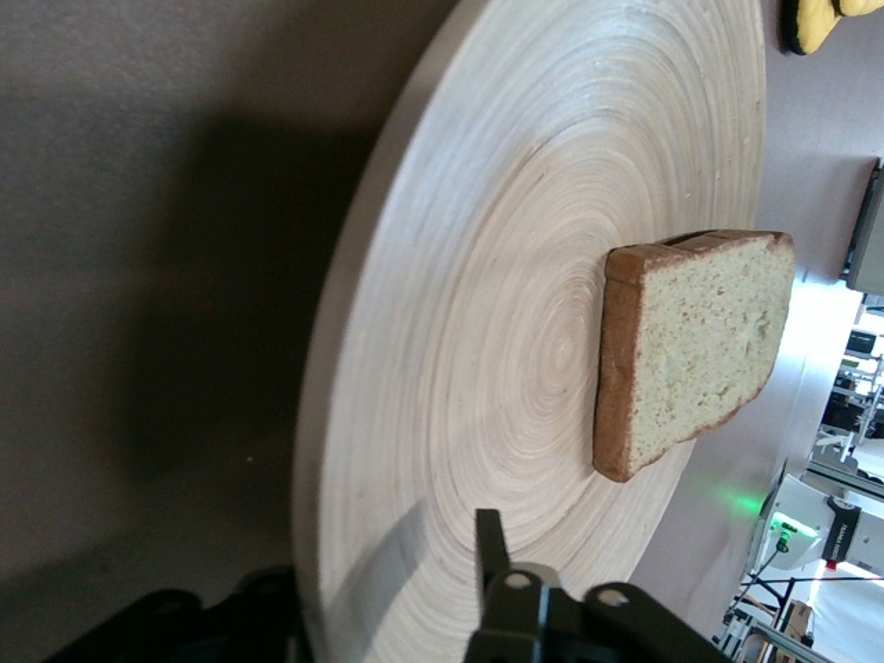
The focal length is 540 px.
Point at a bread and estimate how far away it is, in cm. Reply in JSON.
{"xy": [695, 310], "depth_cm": 25.4}
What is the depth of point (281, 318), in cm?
13.4
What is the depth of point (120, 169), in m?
0.097
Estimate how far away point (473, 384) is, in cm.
18.1
